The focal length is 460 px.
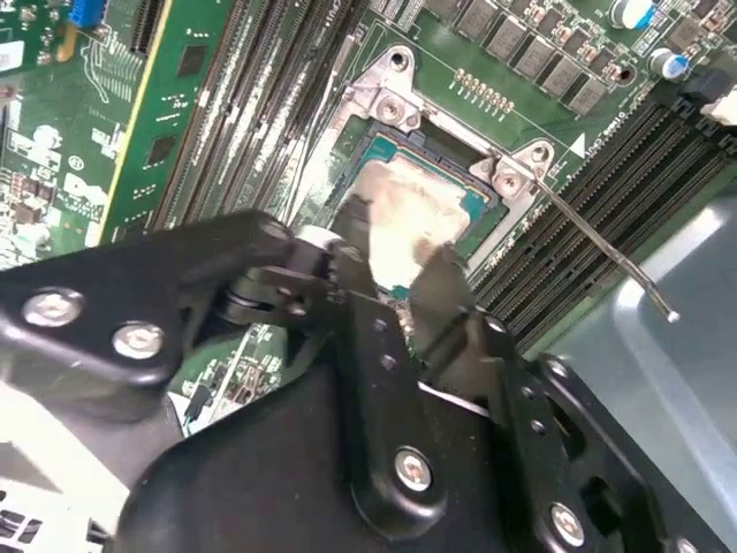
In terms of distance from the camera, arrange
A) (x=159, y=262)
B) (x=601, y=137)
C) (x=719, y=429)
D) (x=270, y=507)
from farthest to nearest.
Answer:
(x=601, y=137) > (x=719, y=429) > (x=159, y=262) > (x=270, y=507)

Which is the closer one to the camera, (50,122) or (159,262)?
(159,262)

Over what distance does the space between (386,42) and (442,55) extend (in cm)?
1.7

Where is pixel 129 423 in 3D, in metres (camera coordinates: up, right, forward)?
(-0.020, -0.032, 0.062)

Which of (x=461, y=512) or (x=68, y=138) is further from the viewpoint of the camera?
(x=68, y=138)

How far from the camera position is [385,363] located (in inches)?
3.16

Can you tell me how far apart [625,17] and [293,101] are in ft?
0.32

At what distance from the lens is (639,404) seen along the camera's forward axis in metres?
0.15

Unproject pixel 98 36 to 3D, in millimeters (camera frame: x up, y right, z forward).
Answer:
(74, -83, 139)

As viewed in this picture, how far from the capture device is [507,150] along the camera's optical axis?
0.499 ft

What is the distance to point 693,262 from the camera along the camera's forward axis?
0.16 meters

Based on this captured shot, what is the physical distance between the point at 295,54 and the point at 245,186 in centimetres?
4.8

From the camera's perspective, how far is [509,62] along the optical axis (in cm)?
13.6

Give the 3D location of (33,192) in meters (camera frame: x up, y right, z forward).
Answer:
(0.030, -0.124, 0.169)

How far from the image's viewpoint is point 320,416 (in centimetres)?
7.1

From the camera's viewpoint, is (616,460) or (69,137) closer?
(616,460)

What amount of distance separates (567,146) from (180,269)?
0.421ft

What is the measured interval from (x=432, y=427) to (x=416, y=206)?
3.86 inches

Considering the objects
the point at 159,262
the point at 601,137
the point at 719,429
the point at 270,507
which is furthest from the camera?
the point at 601,137

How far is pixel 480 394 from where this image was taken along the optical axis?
10.1cm

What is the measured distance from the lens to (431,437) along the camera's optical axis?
0.229ft

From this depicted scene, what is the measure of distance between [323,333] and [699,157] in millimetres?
140

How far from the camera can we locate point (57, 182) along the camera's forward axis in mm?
168
